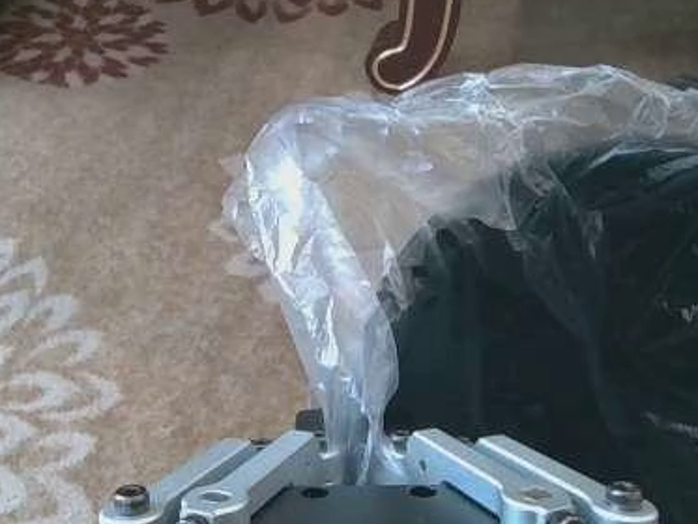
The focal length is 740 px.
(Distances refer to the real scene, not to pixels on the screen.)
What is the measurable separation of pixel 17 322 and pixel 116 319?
0.08m

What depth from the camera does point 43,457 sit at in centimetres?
54.0

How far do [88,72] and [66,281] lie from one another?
1.130 feet

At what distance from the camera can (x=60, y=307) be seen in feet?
2.09

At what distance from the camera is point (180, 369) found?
606mm

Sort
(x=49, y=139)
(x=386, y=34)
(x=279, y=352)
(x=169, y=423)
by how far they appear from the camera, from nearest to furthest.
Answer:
(x=169, y=423)
(x=279, y=352)
(x=49, y=139)
(x=386, y=34)

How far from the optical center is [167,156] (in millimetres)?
790

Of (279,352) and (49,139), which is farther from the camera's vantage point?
(49,139)

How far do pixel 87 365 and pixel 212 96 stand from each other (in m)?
0.40

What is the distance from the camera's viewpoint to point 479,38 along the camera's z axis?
103.4cm

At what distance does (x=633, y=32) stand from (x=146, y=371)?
2.870 feet

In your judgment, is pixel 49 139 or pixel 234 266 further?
pixel 49 139

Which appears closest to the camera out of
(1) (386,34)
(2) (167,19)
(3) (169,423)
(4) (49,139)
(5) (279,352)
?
(3) (169,423)

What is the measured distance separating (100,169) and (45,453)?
0.33 metres

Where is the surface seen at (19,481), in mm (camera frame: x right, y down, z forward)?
(-240, 160, 526)

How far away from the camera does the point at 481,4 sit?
1.11 meters

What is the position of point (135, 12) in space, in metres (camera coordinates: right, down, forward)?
(-0.292, -0.341, 0.989)

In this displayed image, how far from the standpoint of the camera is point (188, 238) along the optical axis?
2.326 feet

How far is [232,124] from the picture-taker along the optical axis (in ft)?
2.76

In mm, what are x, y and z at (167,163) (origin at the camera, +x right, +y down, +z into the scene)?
(-195, -105, 783)

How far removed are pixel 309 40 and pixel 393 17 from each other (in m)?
0.14

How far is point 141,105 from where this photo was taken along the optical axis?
849 millimetres
